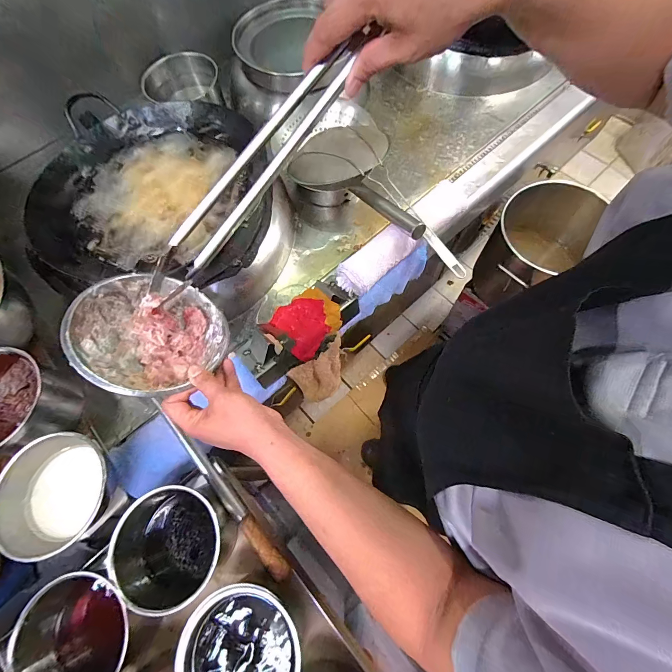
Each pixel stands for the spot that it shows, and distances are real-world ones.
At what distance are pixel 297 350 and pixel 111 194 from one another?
48.6 cm

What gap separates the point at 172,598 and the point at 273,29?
1.255 metres

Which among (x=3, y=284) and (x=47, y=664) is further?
(x=3, y=284)

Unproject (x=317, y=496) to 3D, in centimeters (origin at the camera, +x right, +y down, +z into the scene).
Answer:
(-1.8, 15.6, 32.7)

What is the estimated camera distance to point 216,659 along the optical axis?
1.429 feet

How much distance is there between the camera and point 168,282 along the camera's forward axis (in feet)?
1.465

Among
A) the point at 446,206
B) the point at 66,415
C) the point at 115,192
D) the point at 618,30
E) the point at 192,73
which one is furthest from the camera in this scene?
the point at 192,73

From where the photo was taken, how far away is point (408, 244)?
0.662 m

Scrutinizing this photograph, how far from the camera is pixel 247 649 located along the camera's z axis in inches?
17.45

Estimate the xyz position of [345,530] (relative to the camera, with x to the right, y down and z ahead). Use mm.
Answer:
(9, 180, 310)

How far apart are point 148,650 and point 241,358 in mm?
463

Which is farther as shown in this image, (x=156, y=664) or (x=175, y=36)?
(x=175, y=36)

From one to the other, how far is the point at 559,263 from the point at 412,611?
3.611 feet

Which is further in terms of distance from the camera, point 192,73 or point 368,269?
point 192,73

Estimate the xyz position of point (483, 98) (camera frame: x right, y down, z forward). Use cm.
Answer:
(41.5, -66.8, 94.6)

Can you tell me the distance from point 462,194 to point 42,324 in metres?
1.023

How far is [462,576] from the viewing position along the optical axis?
11.22 inches

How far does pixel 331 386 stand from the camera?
2.993ft

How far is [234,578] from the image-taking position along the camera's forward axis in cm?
54.2

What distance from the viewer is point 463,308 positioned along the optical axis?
1.269 m

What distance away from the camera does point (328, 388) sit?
0.900m

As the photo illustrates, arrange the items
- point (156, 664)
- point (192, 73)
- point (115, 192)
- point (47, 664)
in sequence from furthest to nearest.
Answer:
point (192, 73), point (115, 192), point (156, 664), point (47, 664)

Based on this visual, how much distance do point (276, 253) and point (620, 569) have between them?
735 millimetres
